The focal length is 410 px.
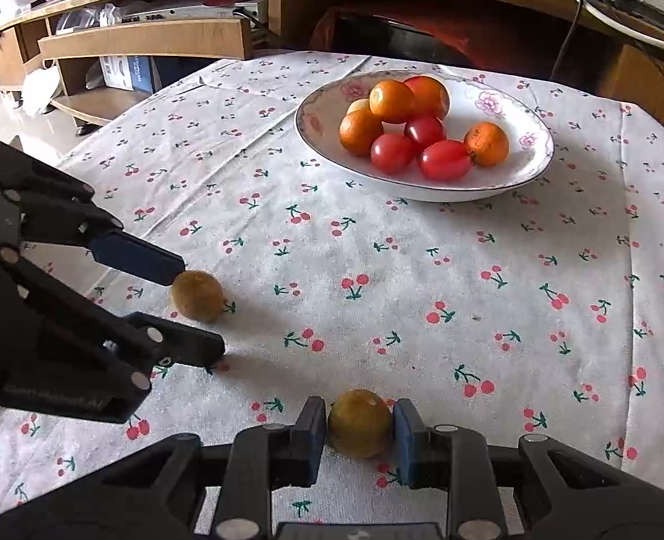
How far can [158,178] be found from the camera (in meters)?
0.288

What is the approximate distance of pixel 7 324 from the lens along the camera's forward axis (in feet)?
0.283

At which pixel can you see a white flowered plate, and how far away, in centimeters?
(520, 149), 27.0 centimeters

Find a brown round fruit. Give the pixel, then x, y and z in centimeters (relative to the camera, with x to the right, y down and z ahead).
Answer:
(197, 294), at (-6.4, 1.1, 18.9)

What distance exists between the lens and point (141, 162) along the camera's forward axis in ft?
1.007

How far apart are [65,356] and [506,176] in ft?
0.860

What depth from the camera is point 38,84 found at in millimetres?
830

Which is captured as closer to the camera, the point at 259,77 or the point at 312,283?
the point at 312,283

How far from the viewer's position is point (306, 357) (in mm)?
184

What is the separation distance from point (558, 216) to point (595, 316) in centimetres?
8.3

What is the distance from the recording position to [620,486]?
0.180 feet

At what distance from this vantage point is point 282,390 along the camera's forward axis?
0.570ft

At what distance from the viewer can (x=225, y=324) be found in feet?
0.652

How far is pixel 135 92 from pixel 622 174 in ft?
2.914

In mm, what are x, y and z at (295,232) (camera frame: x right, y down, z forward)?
(-21, -22, 240)

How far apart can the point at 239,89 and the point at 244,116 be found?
71mm

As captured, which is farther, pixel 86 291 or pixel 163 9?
pixel 163 9

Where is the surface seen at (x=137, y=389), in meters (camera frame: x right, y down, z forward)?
(-0.060, 0.035, 0.112)

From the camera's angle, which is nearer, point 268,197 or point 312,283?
point 312,283
